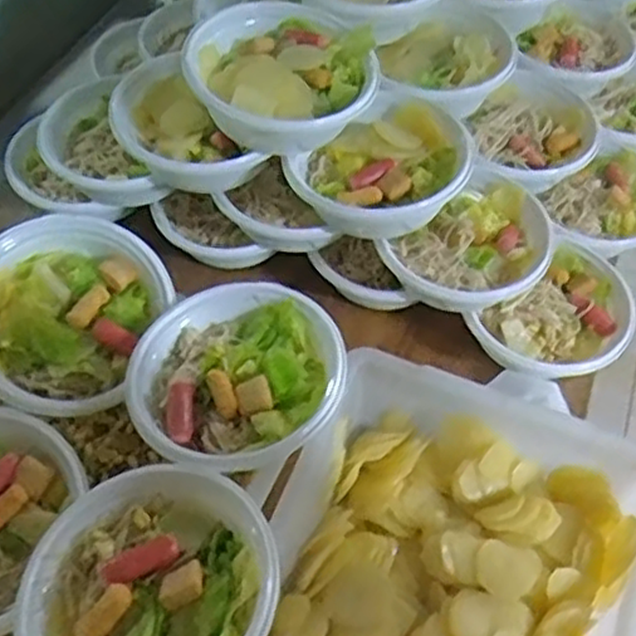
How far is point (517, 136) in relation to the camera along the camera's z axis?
0.83m

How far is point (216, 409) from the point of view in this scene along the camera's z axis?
1.990ft

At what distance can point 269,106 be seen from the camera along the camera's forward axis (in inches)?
26.02

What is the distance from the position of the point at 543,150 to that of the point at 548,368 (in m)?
0.24

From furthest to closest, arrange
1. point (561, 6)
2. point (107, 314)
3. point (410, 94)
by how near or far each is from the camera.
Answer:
point (561, 6)
point (410, 94)
point (107, 314)

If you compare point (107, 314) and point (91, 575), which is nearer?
point (91, 575)

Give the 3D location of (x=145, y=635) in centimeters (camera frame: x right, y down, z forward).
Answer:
(-11.0, 20.2, 49.9)

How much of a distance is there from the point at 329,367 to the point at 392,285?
0.18 meters

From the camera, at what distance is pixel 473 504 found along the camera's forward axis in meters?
0.68

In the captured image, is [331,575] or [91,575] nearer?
[91,575]

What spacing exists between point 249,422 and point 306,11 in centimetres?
38.7

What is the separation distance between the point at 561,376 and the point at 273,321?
0.31 meters

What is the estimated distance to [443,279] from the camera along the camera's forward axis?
2.374 ft

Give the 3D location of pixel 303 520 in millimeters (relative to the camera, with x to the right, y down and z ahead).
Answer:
(-13, 181, 694)

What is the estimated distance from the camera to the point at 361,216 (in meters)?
0.68

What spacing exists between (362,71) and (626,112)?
1.394 ft

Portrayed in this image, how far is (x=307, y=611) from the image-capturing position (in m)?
0.60

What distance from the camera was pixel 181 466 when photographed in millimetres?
563

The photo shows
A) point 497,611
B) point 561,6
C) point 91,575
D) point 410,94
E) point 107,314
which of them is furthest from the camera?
point 561,6

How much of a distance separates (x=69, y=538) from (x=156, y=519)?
0.06m

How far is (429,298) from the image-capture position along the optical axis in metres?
0.73

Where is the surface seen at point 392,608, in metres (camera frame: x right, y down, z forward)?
(0.058, 0.226, 0.604)
